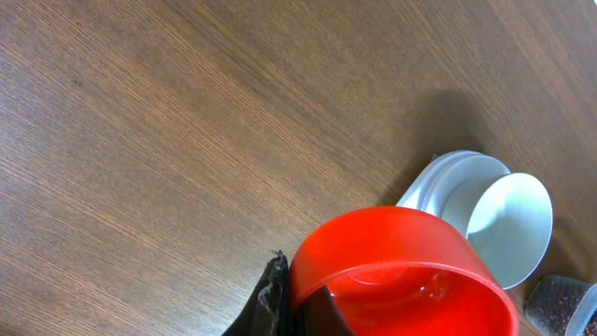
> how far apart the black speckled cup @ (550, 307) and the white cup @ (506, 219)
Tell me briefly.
Close to 7.5 in.
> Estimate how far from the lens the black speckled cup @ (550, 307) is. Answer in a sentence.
I'd estimate 16.5 in.
